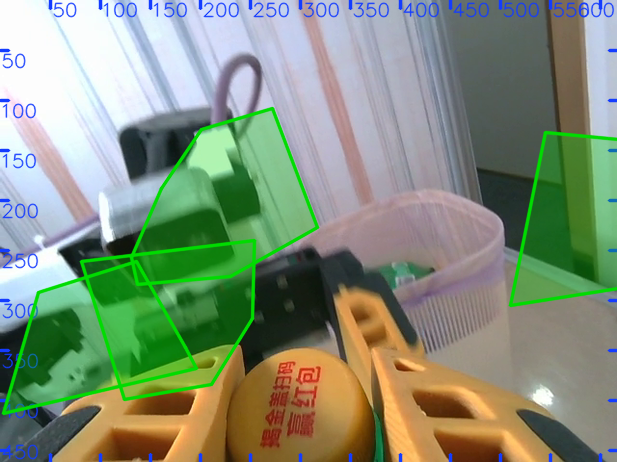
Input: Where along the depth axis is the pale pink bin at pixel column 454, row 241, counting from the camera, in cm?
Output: 57.9 cm
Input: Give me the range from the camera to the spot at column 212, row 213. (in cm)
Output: 13.8 cm
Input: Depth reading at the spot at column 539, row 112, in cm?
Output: 236.1 cm
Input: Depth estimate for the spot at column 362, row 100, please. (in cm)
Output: 78.5 cm
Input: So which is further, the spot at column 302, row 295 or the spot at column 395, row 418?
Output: the spot at column 302, row 295
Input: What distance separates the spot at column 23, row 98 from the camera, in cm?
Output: 60.9 cm
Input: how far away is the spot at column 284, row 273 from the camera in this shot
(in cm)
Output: 18.4 cm
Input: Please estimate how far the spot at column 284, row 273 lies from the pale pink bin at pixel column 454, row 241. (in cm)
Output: 46.0 cm
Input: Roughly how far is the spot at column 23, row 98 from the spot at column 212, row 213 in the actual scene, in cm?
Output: 66.6 cm
